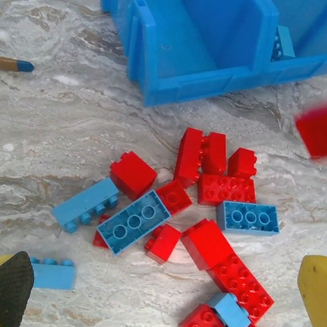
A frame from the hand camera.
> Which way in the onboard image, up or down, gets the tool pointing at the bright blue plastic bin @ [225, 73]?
Up.
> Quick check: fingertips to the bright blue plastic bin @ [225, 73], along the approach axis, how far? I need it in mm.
283 millimetres.
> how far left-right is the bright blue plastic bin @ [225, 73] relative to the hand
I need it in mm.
Right by 77 millimetres.
